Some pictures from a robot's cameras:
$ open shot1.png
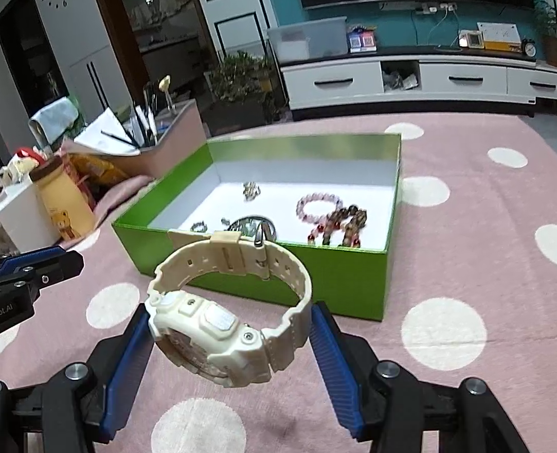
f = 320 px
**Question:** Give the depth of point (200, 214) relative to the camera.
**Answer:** Roughly 0.42 m from the viewpoint.

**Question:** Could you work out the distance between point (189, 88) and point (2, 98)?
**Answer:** 2.35 m

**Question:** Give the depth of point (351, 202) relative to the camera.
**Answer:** Estimated at 0.38 m.

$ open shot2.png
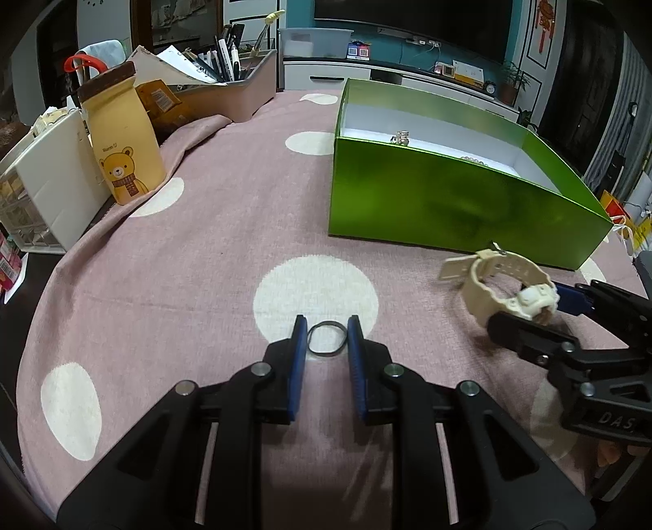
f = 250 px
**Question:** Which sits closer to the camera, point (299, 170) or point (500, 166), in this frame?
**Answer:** Point (299, 170) is closest.

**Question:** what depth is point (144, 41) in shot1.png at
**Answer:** Looks like 3.26 m.

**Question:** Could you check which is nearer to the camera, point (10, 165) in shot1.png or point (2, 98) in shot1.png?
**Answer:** It looks like point (10, 165) in shot1.png is nearer.

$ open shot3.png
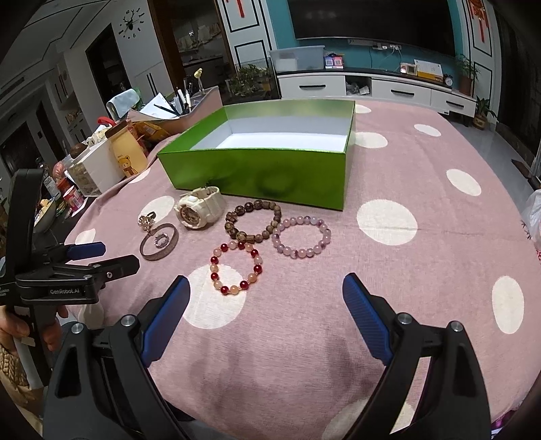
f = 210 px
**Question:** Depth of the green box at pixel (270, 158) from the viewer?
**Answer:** It's about 0.21 m away.

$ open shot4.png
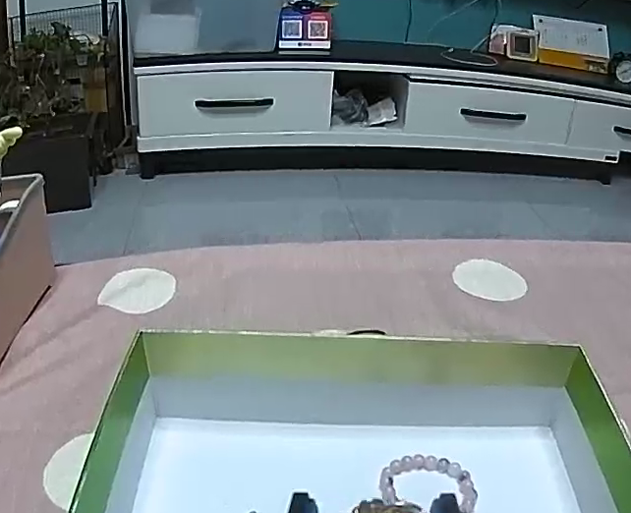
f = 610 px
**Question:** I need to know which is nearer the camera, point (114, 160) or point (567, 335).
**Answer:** That's point (567, 335).

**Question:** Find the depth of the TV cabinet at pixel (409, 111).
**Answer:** 1.90 m.

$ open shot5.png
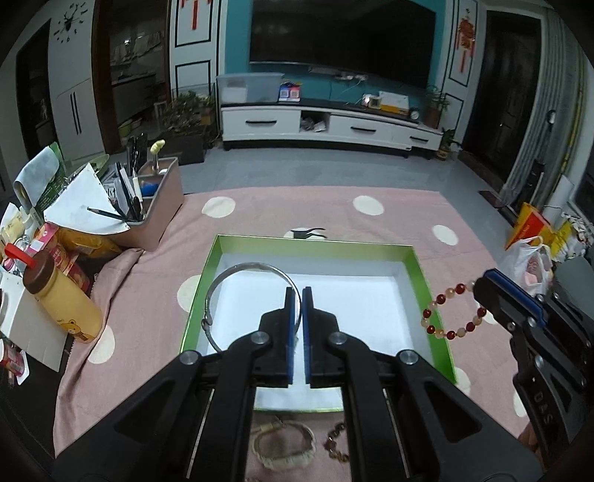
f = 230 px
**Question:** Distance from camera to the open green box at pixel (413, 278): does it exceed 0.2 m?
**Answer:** yes

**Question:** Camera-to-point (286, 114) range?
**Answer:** Looks like 1.56 m.

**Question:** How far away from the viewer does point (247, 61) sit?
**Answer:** Approximately 1.46 m.

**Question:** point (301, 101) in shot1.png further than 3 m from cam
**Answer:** no

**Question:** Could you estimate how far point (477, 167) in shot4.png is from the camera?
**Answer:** Roughly 2.06 m.

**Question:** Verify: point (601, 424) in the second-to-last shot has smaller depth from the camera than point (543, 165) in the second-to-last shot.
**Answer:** yes

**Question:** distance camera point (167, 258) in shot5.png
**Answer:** It's 0.34 m away.

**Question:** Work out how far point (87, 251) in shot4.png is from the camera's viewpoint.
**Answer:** Close to 1.51 m.

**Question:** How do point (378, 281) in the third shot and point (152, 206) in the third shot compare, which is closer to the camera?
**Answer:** It looks like point (378, 281) in the third shot is nearer.

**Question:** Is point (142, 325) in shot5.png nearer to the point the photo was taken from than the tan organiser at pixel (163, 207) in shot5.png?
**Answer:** yes

